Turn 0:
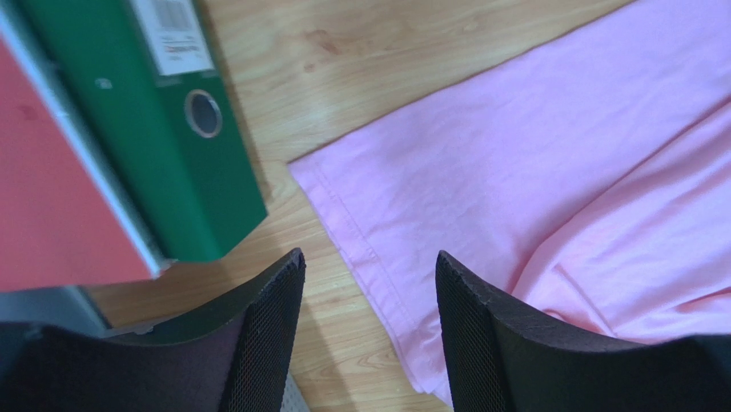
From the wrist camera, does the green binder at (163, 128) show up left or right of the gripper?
Left, as far as I can tell.
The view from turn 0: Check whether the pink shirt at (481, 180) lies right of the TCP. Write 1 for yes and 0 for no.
1
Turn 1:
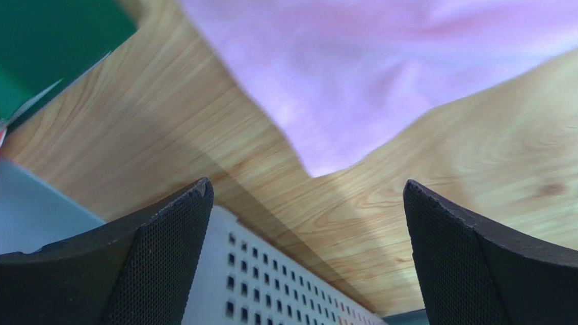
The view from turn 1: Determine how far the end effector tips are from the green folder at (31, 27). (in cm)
13.2 cm away.
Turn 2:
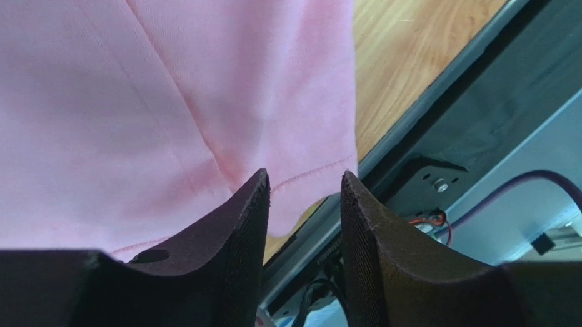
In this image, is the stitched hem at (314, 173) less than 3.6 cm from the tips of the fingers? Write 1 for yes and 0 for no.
0
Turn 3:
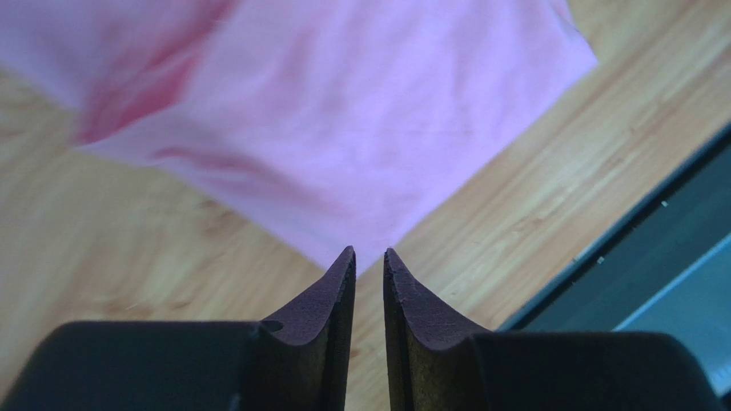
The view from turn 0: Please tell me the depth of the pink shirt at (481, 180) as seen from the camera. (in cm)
Depth: 30.0 cm.
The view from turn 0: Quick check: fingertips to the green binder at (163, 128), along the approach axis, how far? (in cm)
8.7 cm more.
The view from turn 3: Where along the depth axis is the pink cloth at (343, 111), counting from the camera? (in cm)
Depth: 18.2 cm.
